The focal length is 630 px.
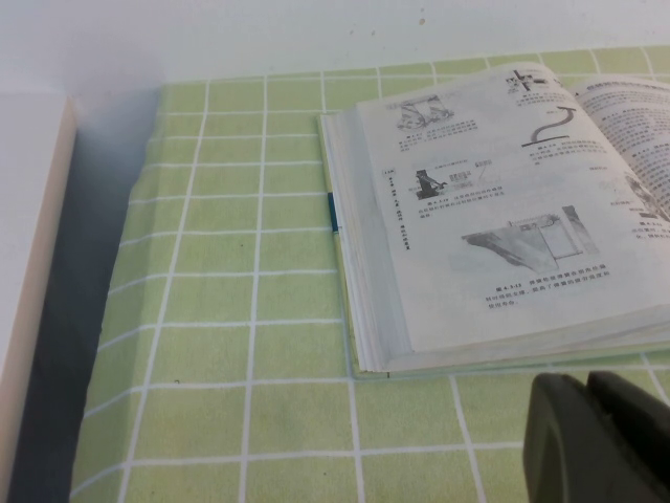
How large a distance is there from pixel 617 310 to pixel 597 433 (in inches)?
9.63

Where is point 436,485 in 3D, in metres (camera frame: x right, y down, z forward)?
(0.045, 0.097, 0.274)

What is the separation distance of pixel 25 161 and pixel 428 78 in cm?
35.2

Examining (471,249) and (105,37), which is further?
(105,37)

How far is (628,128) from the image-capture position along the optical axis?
466 mm

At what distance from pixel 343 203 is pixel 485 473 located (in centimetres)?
20.8

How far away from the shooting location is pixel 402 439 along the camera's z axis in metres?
0.291

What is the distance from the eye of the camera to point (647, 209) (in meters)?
0.362

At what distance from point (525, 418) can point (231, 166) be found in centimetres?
28.4

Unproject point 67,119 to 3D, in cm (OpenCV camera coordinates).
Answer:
(-23.5, -12.6, 56.8)

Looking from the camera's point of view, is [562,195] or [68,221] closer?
[562,195]

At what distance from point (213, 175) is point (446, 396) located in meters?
0.250

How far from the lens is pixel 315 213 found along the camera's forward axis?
42.7 centimetres

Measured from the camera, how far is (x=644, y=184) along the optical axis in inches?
16.13

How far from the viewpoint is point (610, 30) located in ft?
2.034

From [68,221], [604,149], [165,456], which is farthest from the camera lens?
[68,221]

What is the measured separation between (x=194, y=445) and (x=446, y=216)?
7.89 inches

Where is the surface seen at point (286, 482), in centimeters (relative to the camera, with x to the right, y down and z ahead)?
(-1.9, 9.7, 27.7)

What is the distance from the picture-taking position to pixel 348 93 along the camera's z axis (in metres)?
0.564

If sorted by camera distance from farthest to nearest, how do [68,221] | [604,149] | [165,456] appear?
1. [68,221]
2. [604,149]
3. [165,456]

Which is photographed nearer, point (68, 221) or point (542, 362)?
point (542, 362)

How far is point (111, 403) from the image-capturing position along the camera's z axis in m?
0.318

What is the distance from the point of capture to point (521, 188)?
39.3cm
